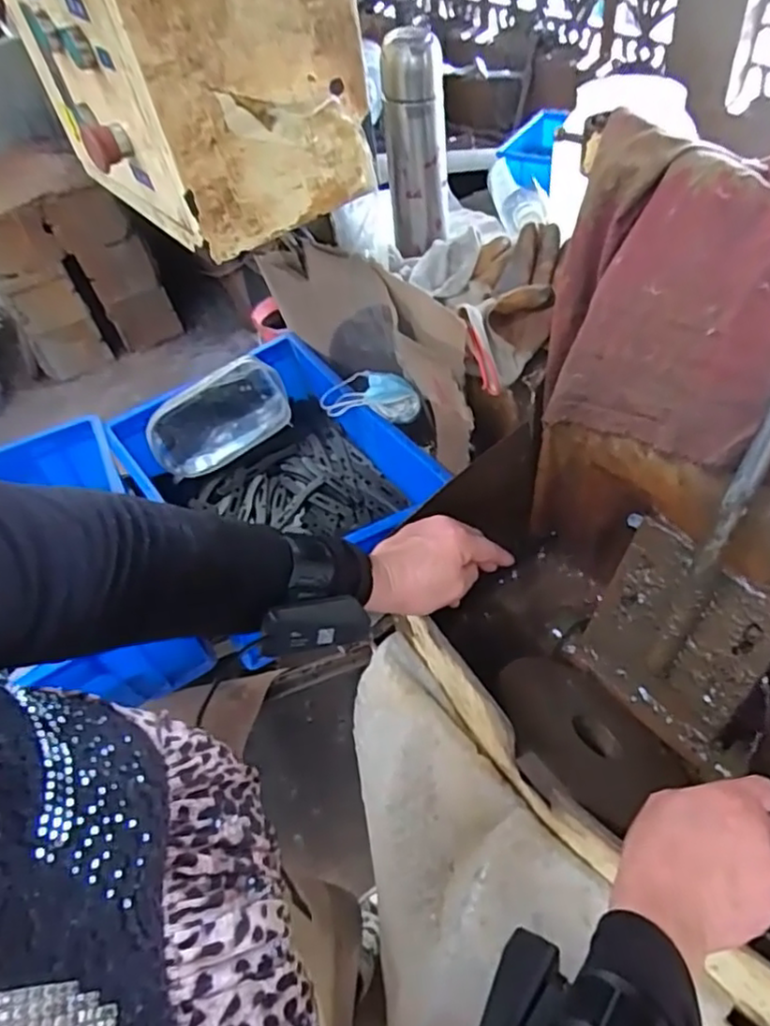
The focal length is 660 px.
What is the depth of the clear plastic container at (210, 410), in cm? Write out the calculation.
Opposite edges: (154, 457), (282, 381)
Physical size ≈ 21.3 cm
Size in pixels = √((282 - 154)² + (457 - 381)²) = 149 px
Depth = focal length · physical size / size in pixels = 660 · 21.3 / 149 = 94.3 cm
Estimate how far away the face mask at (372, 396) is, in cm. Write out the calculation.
Opposite edges: (319, 398), (421, 410)
Physical size ≈ 13.4 cm
Size in pixels = √((421 - 319)² + (410 - 398)²) = 103 px
Depth = focal length · physical size / size in pixels = 660 · 13.4 / 103 = 85.9 cm
